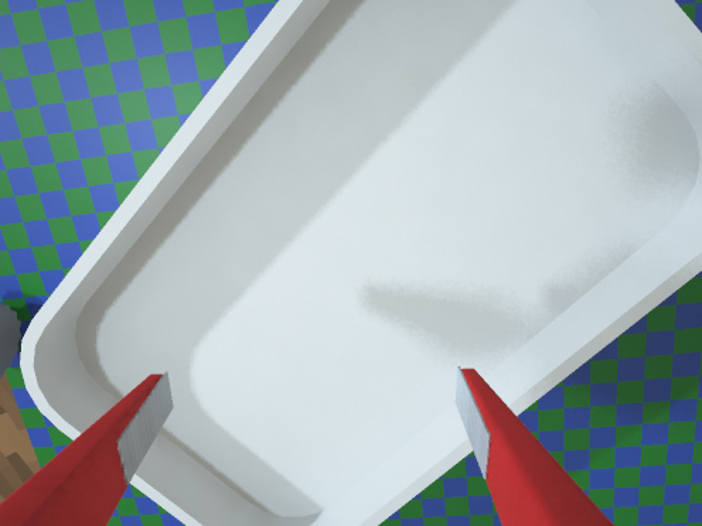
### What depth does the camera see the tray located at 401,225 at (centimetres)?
23 cm.

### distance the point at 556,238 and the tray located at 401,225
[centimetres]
7 cm.

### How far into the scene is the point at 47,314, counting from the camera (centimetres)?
22 cm.

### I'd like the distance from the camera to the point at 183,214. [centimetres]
23 cm.

